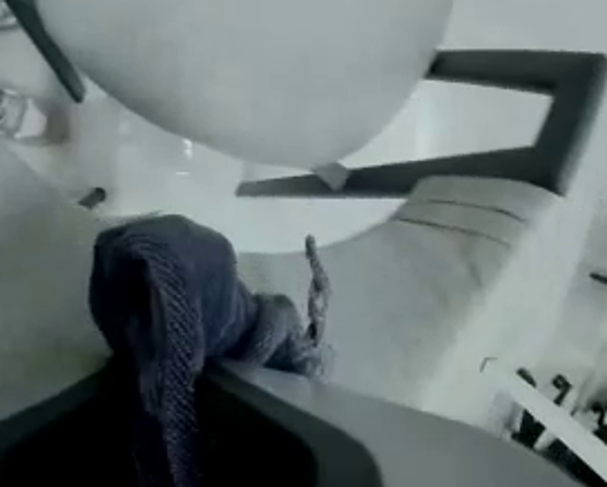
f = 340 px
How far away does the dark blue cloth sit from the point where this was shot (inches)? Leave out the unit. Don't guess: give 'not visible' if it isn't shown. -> 3.4
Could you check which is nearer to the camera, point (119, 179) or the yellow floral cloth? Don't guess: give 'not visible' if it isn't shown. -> not visible
